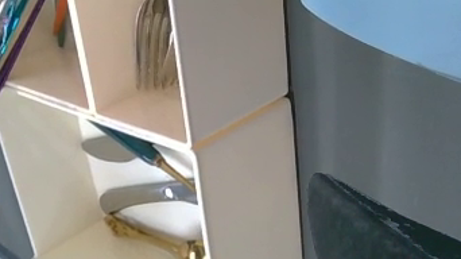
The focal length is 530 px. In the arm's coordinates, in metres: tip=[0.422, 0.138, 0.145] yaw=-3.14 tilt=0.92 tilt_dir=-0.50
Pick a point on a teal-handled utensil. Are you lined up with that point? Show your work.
Teal-handled utensil: pixel (135, 149)
Where the gripper would land if it went straight down: (379, 70)
Gap right in the picture ≈ -0.148 m
Gap up in the picture ≈ -0.103 m
Picture right, in the arm's axes = (cos(yaw), sin(yaw)) = (cos(-3.14), sin(-3.14)) = (-1.000, -0.002)
Picture up, in the arm's axes = (-sin(yaw), cos(yaw)) = (0.002, -1.000)
Move = gap right · picture right + gap up · picture up = -0.148 · (-1.000, -0.002) + (-0.103) · (0.002, -1.000) = (0.148, 0.103) m
Goal = tip + move = (0.422, 0.138) + (0.148, 0.103) = (0.570, 0.241) m
Distance to move = √(0.148² + 0.103²) = 0.180 m
Lined up (within 0.02 m)? 0.180 ≥ 0.02, so no
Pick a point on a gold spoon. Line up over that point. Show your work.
Gold spoon: pixel (193, 256)
Where the gripper would land if it went straight down: (379, 70)
Gap right in the picture ≈ -0.094 m
Gap up in the picture ≈ -0.166 m
Picture right, in the arm's axes = (cos(yaw), sin(yaw)) = (cos(-3.14), sin(-3.14)) = (-1.000, -0.002)
Picture up, in the arm's axes = (-sin(yaw), cos(yaw)) = (0.002, -1.000)
Move = gap right · picture right + gap up · picture up = -0.094 · (-1.000, -0.002) + (-0.166) · (0.002, -1.000) = (0.094, 0.166) m
Goal = tip + move = (0.422, 0.138) + (0.094, 0.166) = (0.516, 0.304) m
Distance to move = √(0.094² + 0.166²) = 0.191 m
Already lined up (within 0.02 m)? 0.191 ≥ 0.02, so no
